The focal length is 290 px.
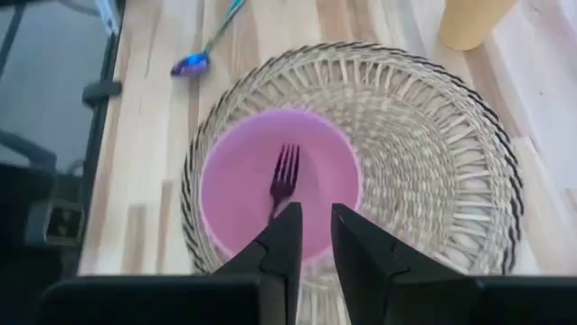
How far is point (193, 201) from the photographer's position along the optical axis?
353 millimetres

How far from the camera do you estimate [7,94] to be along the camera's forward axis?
0.476m

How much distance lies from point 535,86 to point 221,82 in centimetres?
39.6

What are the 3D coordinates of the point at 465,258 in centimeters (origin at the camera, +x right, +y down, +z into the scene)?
(17.6, 9.5, 28.6)

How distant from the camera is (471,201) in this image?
0.998 feet

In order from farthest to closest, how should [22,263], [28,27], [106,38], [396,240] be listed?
[28,27], [106,38], [22,263], [396,240]

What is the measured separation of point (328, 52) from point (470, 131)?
205mm

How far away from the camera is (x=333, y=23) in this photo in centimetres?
42.1

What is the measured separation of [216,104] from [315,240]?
0.753ft

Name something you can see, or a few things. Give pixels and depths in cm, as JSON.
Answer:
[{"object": "dark fork", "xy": [281, 179], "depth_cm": 32.1}]

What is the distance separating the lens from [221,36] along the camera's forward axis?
44.6 centimetres

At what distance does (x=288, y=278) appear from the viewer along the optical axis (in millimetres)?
61

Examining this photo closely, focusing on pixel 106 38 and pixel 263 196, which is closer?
pixel 263 196

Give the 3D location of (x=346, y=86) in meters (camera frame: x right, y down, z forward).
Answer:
(0.075, -0.098, 0.377)

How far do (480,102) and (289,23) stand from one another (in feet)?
0.914

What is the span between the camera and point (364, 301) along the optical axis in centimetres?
7.2

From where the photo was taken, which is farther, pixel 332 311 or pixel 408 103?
pixel 408 103

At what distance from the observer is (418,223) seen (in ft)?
0.999
